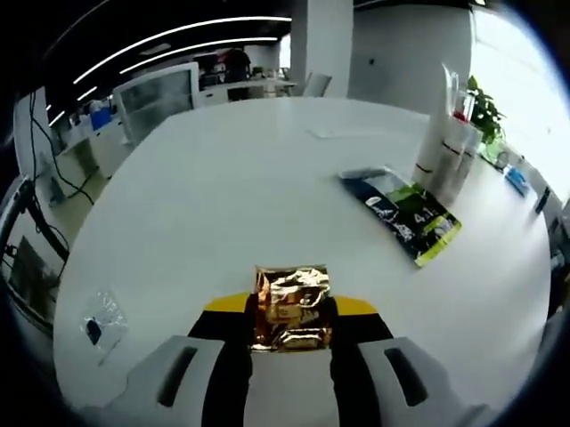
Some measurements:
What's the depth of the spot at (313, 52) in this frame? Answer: I'd estimate 182.8 cm.
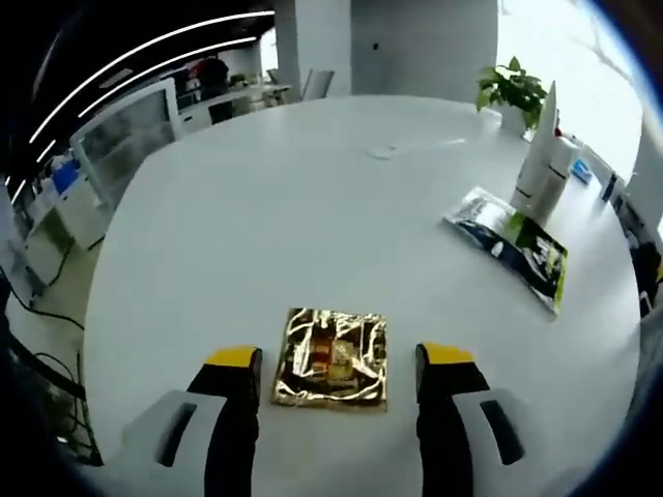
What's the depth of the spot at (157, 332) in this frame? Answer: I'd estimate 11.9 cm.
